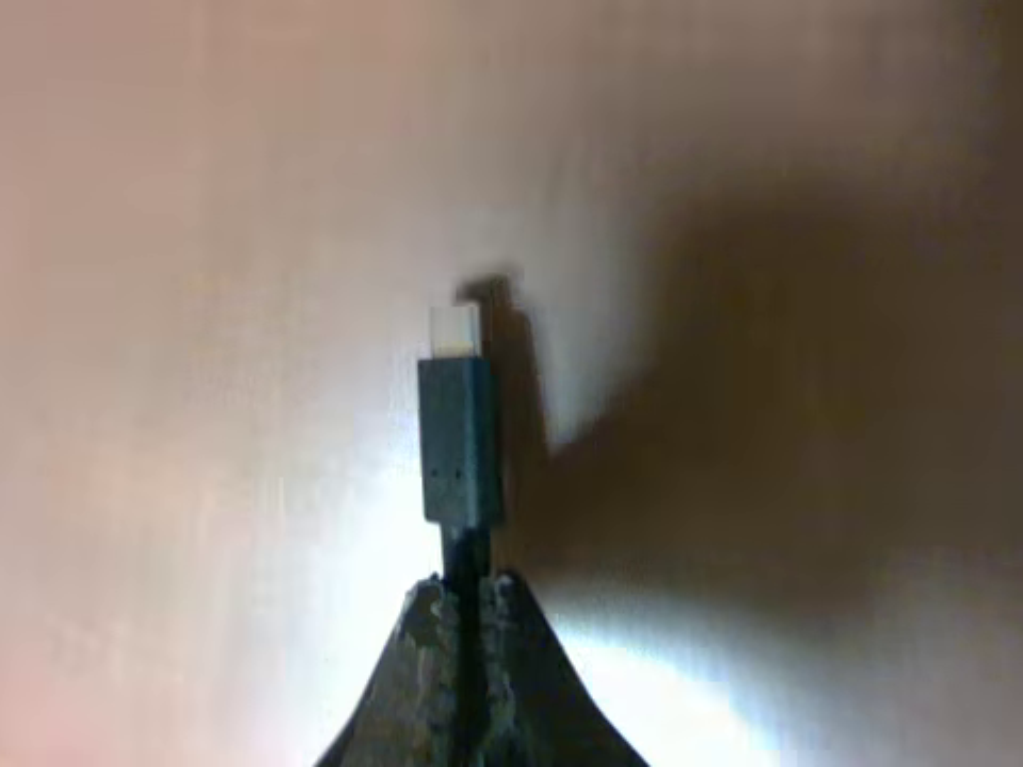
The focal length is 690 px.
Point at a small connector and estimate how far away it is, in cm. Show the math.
Position in the image: (457, 427)
Edge pixels: (452, 308), (465, 531)
Span in pixels = √((465 - 452)² + (531 - 308)²) = 223 px
Actual span ≈ 3.1 cm
Distance from the camera = focal length · actual span / span in pixels = 690 · 3.1 / 223 = 9.6 cm
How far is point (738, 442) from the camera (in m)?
0.09
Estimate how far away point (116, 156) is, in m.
0.12
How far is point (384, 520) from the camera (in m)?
0.11
